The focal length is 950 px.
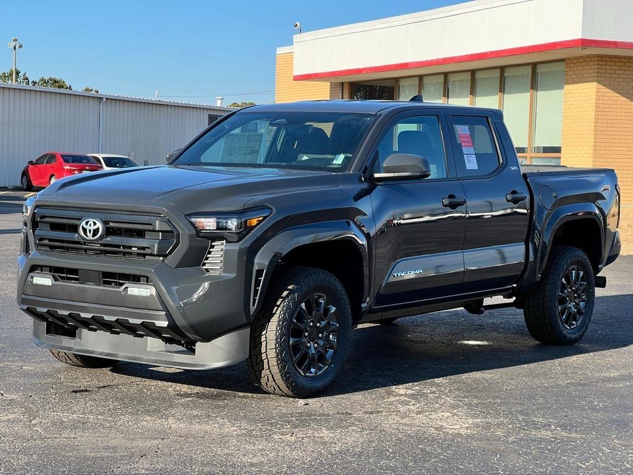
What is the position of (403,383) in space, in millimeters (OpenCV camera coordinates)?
(615, 1023, 6656)

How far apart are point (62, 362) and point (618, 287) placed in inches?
308

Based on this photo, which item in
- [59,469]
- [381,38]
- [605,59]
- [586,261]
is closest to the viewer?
[59,469]

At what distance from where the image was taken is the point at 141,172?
6371mm

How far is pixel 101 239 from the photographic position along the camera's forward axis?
18.4 ft

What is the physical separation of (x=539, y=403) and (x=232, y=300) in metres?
2.16

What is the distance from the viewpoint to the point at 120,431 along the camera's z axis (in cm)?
517

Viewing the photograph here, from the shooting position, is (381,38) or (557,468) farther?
(381,38)

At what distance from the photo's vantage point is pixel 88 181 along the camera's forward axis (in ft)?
20.0

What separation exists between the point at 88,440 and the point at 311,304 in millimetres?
1728

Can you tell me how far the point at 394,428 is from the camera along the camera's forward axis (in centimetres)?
541

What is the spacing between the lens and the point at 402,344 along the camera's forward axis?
26.9 feet

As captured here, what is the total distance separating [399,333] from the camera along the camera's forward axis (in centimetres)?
880

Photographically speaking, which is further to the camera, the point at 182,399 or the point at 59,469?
the point at 182,399

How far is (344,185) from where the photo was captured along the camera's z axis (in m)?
6.28

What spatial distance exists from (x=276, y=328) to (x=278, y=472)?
4.55 ft

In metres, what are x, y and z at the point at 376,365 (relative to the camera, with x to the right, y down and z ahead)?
(0.46, 0.98, 7.25)

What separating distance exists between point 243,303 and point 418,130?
7.78 ft

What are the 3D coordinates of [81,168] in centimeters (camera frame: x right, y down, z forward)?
(-829, -243, 3338)

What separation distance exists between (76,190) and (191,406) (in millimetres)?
1525

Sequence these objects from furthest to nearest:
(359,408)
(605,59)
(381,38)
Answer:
(381,38), (605,59), (359,408)

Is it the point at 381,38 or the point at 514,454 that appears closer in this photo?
the point at 514,454

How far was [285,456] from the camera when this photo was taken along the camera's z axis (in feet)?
15.7
